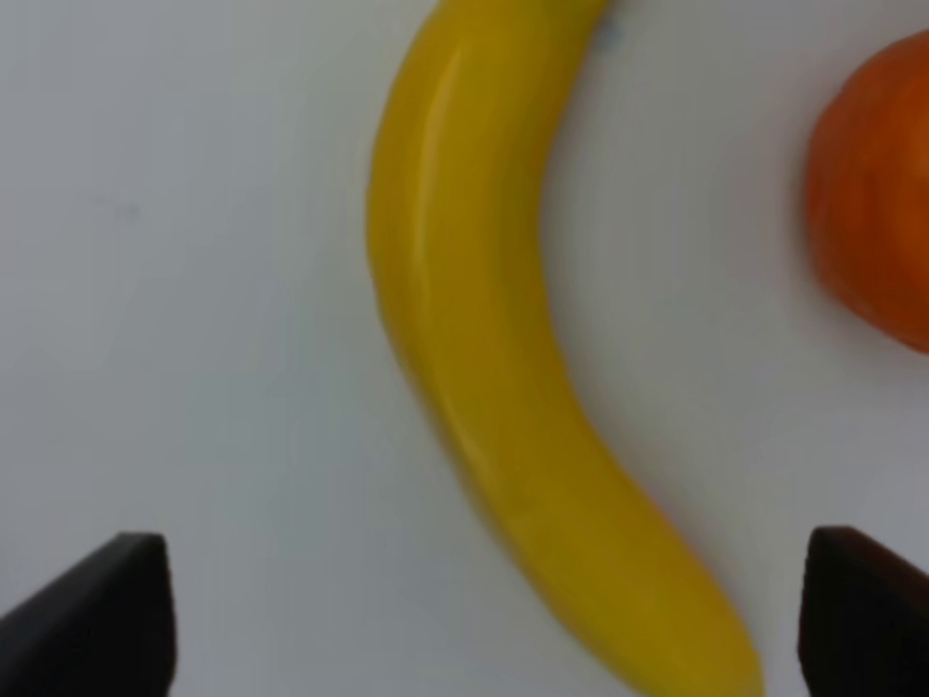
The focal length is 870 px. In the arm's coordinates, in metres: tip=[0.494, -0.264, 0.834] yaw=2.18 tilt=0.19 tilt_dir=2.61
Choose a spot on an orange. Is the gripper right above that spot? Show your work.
Orange: at (865, 192)
Where the gripper would land: (429, 397)
Error right in the picture ≈ 0.090 m
Error up in the picture ≈ 0.041 m
Picture right, in the arm's axes = (cos(yaw), sin(yaw)) = (cos(2.18), sin(2.18)) = (-0.572, 0.820)
Picture up, in the arm's axes = (-sin(yaw), cos(yaw)) = (-0.820, -0.572)
Move = error right × picture right + error up × picture up = 0.090 × (-0.572, 0.820) + 0.041 × (-0.820, -0.572) = (-0.085, 0.050) m
New position = tip + move = (0.494, -0.264) + (-0.085, 0.050) = (0.409, -0.214) m
Distance to move = √((-0.085)² + 0.050²) = 0.099 m
Lined up (within 0.02 m)? 0.099 ≥ 0.02, so no
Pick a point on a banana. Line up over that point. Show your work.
Banana: at (482, 87)
Where the gripper would land: (429, 397)
Error right in the picture ≈ 0.013 m
Error up in the picture ≈ 0.063 m
Picture right, in the arm's axes = (cos(yaw), sin(yaw)) = (cos(2.18), sin(2.18)) = (-0.572, 0.820)
Picture up, in the arm's axes = (-sin(yaw), cos(yaw)) = (-0.820, -0.572)
Move = error right × picture right + error up × picture up = 0.013 × (-0.572, 0.820) + 0.063 × (-0.820, -0.572) = (-0.059, -0.025) m
New position = tip + move = (0.494, -0.264) + (-0.059, -0.025) = (0.435, -0.289) m
Distance to move = √((-0.059)² + (-0.025)²) = 0.064 m
Already lined up (within 0.02 m)? 0.064 ≥ 0.02, so no
